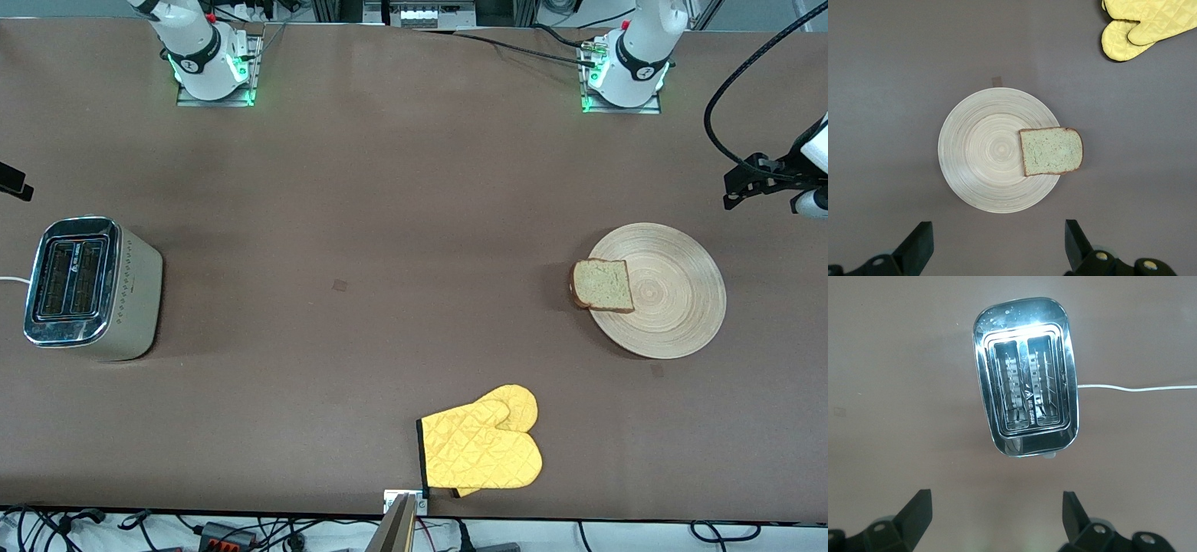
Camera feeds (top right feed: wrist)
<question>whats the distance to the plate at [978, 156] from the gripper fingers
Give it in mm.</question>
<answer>404</answer>
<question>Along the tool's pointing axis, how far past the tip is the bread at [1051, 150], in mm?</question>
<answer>353</answer>
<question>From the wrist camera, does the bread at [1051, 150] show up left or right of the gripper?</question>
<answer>right</answer>
